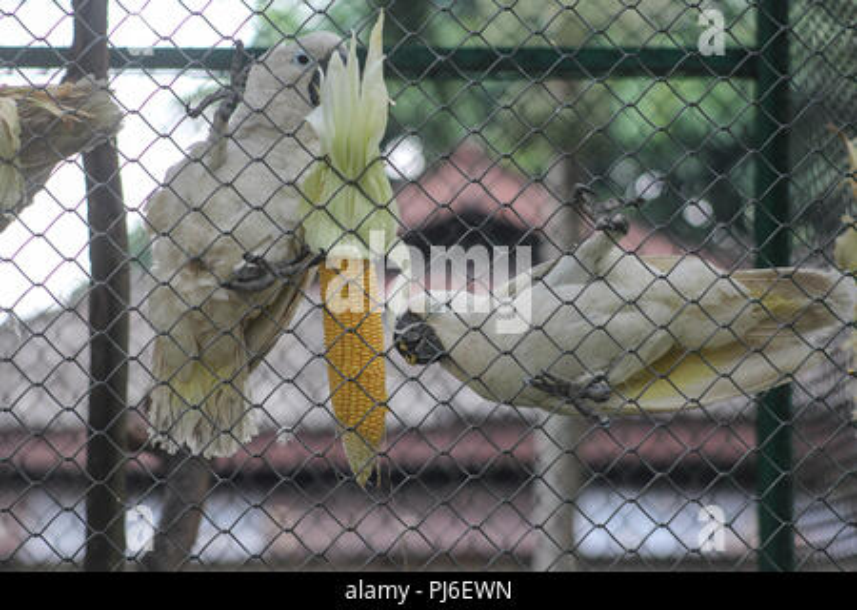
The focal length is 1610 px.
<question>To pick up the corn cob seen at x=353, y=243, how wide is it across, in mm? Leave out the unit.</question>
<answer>59</answer>
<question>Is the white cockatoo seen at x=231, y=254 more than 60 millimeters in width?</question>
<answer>yes</answer>
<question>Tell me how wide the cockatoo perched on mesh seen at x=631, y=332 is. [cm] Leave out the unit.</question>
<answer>14.3</answer>
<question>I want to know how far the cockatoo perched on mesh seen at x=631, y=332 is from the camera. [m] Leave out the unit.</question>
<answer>1.150</answer>
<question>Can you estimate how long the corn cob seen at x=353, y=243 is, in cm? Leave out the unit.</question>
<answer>31.2</answer>
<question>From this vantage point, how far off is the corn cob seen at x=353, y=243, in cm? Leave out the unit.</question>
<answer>112.6</answer>
